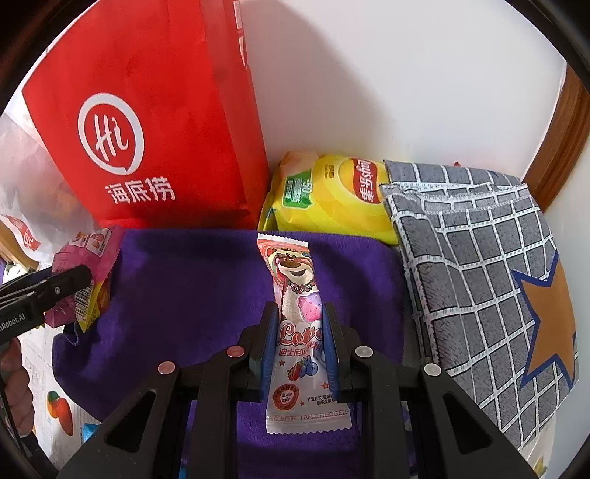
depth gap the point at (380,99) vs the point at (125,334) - 2.9 centimeters
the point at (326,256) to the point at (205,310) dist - 12.3 centimeters
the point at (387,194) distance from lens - 19.1 centimeters
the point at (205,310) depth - 19.2 centimeters
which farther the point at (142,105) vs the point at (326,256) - The point at (326,256)
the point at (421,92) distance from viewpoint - 18.6 centimeters
